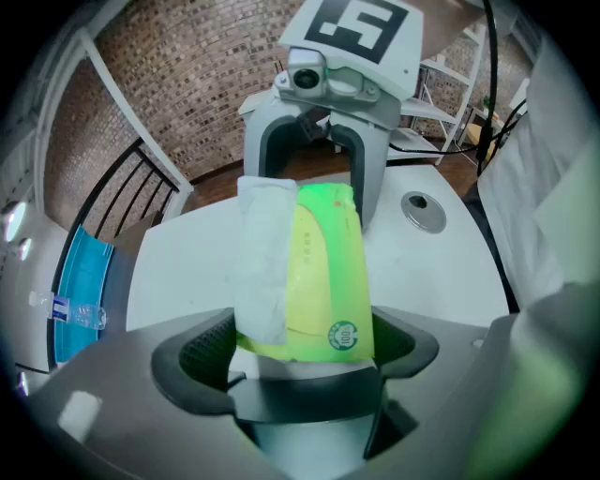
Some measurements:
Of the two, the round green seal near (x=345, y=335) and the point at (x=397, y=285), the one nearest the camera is the round green seal near (x=345, y=335).
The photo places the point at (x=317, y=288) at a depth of 0.095 metres.
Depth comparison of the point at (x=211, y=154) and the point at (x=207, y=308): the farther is the point at (x=211, y=154).
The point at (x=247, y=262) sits 0.090 metres from the camera.
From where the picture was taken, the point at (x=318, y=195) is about 0.106 metres away.
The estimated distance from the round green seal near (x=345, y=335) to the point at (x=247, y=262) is 0.081 metres.
